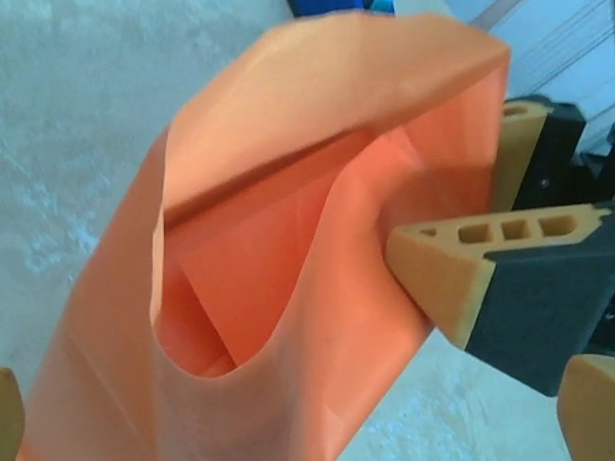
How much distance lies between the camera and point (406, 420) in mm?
367

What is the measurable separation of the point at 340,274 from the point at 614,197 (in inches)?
4.23

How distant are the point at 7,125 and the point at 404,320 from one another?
252 mm

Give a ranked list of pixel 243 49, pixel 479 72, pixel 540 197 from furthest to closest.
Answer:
pixel 243 49, pixel 540 197, pixel 479 72

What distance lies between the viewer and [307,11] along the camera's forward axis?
48.5 centimetres

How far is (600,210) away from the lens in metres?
0.17

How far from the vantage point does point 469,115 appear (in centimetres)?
20.4

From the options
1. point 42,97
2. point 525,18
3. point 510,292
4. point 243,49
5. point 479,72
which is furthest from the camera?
point 525,18

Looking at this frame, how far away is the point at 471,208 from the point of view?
21.5cm

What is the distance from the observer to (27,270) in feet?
0.89

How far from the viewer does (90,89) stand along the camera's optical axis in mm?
338

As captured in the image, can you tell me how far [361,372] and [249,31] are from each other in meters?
0.37

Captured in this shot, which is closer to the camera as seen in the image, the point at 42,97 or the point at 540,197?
the point at 540,197

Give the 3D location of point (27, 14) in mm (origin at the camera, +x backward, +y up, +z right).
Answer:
(-335, 142, -185)

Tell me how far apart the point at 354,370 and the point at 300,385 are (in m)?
0.02

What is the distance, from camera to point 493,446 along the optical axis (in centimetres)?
40.1

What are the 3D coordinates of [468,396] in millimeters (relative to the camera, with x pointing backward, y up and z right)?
(-409, -120, 117)

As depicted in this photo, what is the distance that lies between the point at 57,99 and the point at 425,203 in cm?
24.2

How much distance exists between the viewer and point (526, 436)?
1.393ft

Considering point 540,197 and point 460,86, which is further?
point 540,197

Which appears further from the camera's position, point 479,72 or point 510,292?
point 479,72

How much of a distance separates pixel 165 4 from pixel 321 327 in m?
0.35

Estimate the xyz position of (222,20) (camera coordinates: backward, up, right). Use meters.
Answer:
(-0.440, 0.177, -0.071)
